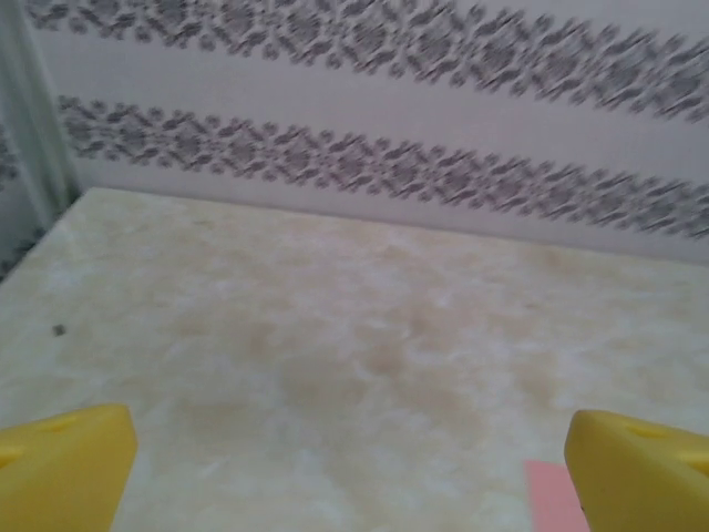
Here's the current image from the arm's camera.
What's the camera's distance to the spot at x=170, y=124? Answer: 44.5 centimetres.
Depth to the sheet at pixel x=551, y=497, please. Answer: 30.5 centimetres.
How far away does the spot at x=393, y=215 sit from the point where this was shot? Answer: 51.7 centimetres.
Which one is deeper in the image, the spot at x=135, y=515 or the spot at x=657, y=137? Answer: The spot at x=657, y=137.
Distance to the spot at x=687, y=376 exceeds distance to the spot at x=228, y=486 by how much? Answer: 11.3 centimetres.
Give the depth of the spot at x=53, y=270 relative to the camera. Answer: 40.4 centimetres.
